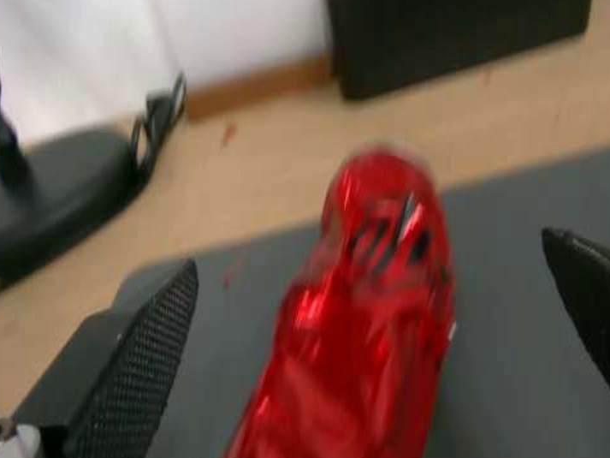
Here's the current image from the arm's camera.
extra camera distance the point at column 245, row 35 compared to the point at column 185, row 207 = 10.0 centimetres
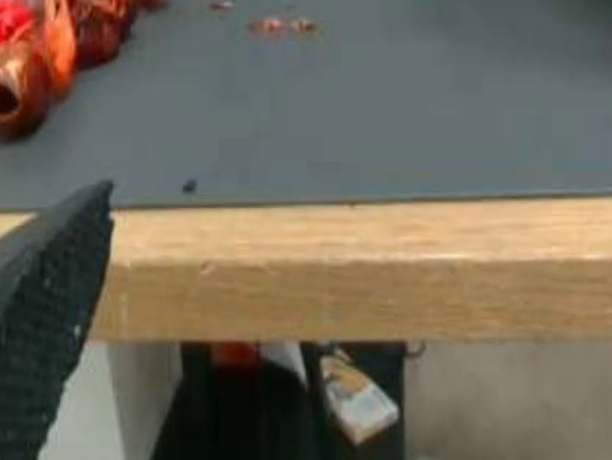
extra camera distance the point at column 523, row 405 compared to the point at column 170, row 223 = 115.6 centimetres
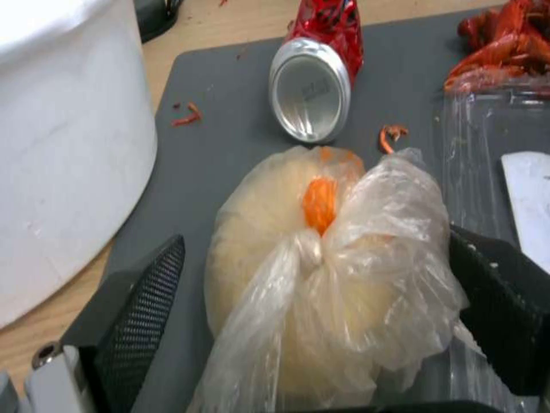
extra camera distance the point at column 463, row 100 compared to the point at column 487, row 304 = 12.5 centimetres
